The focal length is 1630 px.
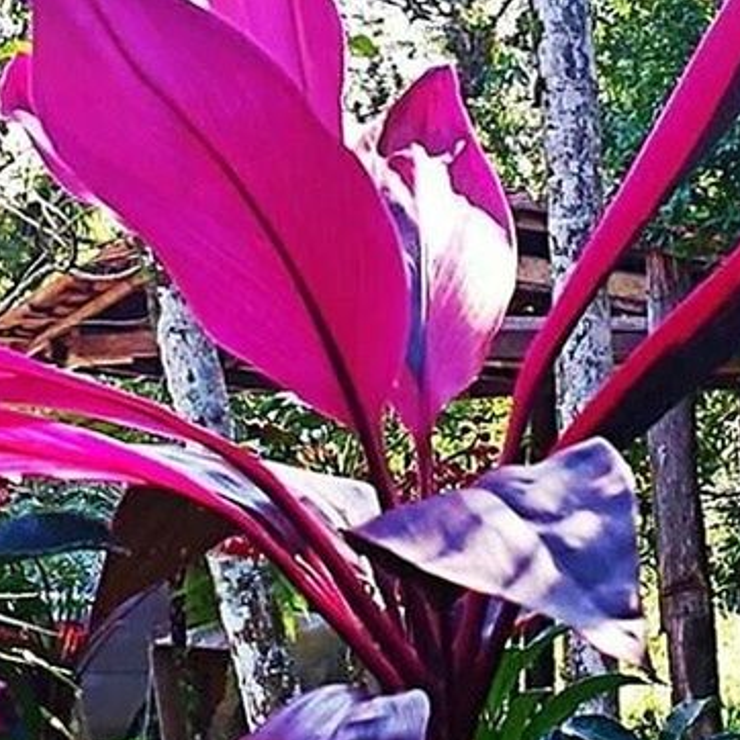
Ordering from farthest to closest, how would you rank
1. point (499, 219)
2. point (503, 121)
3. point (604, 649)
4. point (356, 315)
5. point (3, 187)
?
point (503, 121) → point (3, 187) → point (499, 219) → point (356, 315) → point (604, 649)

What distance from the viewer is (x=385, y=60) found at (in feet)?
31.1

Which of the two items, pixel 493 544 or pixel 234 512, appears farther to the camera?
pixel 234 512

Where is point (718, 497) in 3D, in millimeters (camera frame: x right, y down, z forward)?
(1727, 630, 8176)

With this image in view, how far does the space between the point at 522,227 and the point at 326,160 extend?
14.1ft

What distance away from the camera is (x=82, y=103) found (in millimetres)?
461

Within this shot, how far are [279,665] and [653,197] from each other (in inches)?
64.2

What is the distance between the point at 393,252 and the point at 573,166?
2.83 meters

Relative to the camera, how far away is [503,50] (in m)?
9.58

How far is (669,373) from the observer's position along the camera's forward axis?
542 mm

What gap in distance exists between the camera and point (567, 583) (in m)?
0.37

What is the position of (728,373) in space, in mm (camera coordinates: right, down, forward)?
(1116, 8, 5106)

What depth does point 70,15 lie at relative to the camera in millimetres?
450

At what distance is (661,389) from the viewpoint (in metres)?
0.55

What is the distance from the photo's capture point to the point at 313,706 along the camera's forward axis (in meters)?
0.49

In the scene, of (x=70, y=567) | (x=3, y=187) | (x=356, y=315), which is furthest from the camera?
(x=3, y=187)

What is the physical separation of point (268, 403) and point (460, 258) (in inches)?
226

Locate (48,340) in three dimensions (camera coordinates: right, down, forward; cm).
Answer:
(-114, -10, 574)

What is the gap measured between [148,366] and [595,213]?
308 centimetres

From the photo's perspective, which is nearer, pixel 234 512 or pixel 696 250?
pixel 234 512

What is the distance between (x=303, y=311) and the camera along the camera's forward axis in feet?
1.74

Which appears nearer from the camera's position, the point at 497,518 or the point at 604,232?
the point at 497,518

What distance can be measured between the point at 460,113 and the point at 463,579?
18.1 inches
